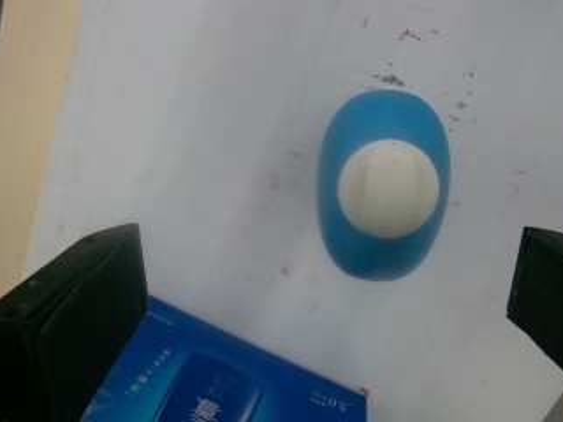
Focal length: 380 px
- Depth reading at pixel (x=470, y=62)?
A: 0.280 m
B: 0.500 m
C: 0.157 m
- A
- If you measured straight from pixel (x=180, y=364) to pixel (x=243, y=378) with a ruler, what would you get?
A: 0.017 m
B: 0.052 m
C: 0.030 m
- B
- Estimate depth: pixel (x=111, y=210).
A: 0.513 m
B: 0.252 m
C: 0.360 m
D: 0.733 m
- C
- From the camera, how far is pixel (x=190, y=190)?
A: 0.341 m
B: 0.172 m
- A
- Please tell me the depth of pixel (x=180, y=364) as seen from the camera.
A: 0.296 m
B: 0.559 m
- A
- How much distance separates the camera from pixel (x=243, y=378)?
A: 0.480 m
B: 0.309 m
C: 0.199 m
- B
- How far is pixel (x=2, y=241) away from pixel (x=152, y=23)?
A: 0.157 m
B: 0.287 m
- B
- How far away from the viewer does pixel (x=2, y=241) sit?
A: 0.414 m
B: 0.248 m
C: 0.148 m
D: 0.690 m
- A
